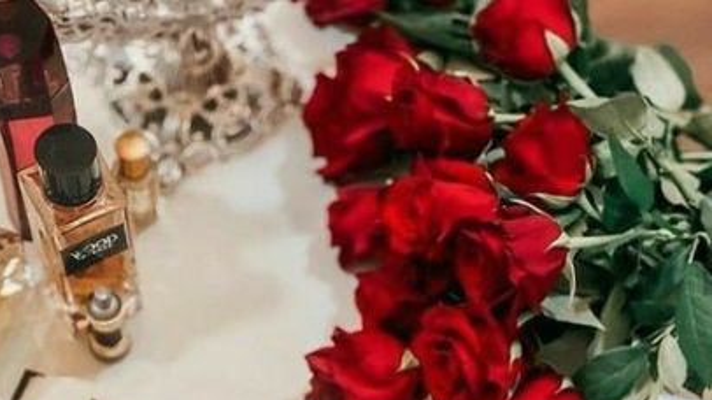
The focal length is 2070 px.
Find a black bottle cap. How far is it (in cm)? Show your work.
Pixel: (69, 164)
Edges: (58, 125), (78, 204)
Apparent size = sqrt((78 - 58)**2 + (204 - 125)**2) = 81 px
True size ~ 4.2 cm
Depth = focal length * true size / apparent size = 2070 * 4.2 / 81 = 107.3 cm
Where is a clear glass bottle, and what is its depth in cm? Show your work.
Pixel: (79, 220)
Edges: (55, 125), (85, 327)
Apparent size = sqrt((85 - 55)**2 + (327 - 125)**2) = 204 px
True size ~ 10.8 cm
Depth = focal length * true size / apparent size = 2070 * 10.8 / 204 = 109.6 cm
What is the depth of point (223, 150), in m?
1.242
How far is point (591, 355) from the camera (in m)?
1.106
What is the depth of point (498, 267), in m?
1.072
